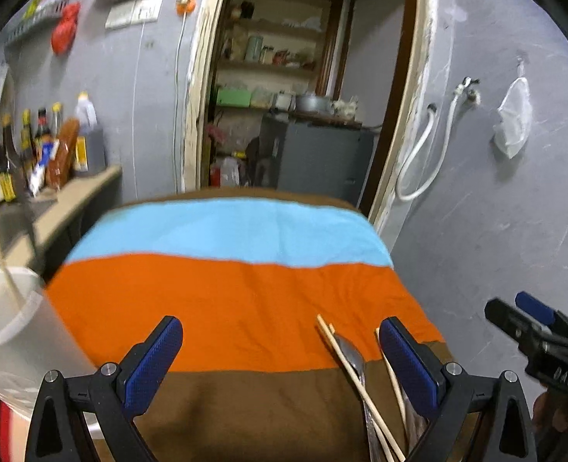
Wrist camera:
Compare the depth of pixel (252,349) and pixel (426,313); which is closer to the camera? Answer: Pixel (252,349) sits closer.
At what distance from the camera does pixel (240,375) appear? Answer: It's 174mm away.
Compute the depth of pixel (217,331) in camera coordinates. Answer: That's 208mm.
